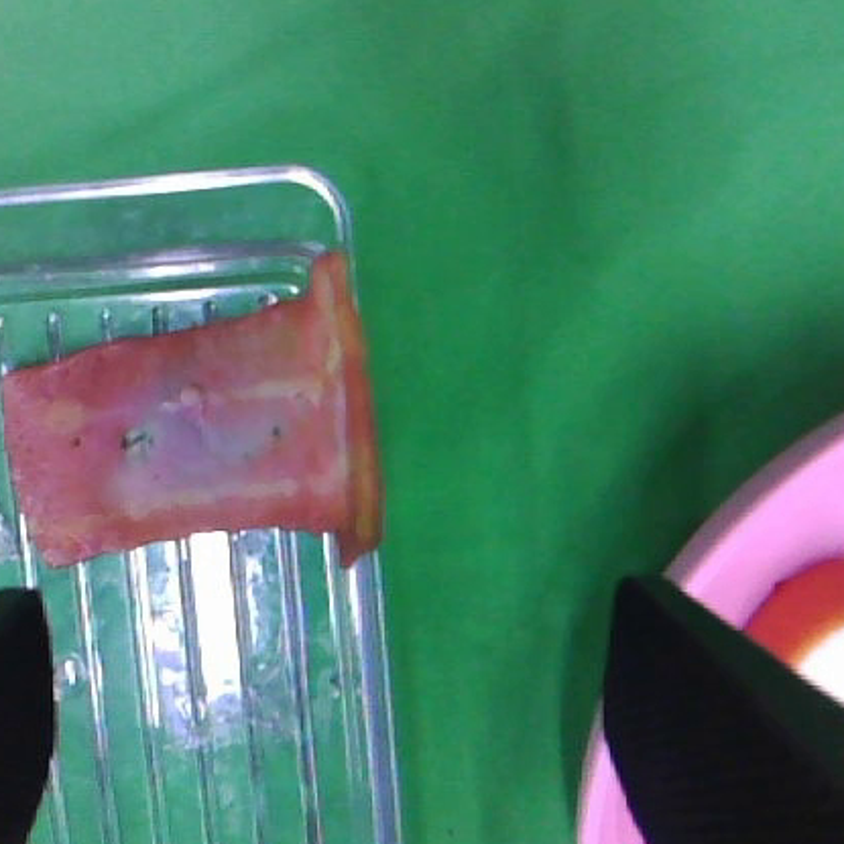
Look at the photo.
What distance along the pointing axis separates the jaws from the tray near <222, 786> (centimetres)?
7.2 centimeters.
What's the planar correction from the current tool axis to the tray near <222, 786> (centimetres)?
Left by 2.1 centimeters and down by 8.5 centimeters.
